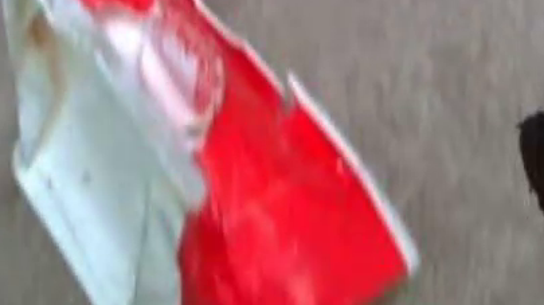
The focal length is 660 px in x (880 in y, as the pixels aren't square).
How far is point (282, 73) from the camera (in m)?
0.248
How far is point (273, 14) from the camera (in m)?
0.257
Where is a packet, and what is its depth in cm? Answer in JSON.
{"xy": [188, 151], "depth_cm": 18.2}
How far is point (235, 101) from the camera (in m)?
0.196
